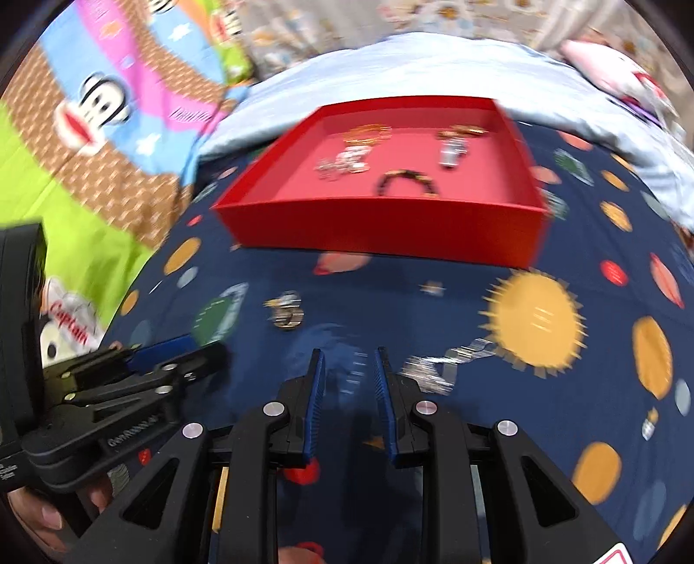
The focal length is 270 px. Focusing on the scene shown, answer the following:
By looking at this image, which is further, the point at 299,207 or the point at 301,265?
the point at 301,265

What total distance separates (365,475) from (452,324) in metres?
0.095

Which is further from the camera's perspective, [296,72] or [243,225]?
[296,72]

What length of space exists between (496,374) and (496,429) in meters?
0.069

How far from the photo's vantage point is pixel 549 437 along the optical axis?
0.093m

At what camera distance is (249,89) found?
25.11 inches

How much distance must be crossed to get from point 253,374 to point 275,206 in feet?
0.369

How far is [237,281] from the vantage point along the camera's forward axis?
21.0 cm

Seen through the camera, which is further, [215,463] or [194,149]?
[194,149]

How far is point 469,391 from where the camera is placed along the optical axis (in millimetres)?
122

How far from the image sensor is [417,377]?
5.30 inches

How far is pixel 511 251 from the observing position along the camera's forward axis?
0.141 meters

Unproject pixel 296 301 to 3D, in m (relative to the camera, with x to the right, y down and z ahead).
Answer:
(-0.035, 0.006, 0.183)

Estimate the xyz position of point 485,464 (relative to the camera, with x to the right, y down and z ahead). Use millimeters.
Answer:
(42, 52, 62)

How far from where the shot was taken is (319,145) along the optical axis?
326 mm

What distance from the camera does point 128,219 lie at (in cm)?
32.3

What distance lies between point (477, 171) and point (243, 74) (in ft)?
3.175
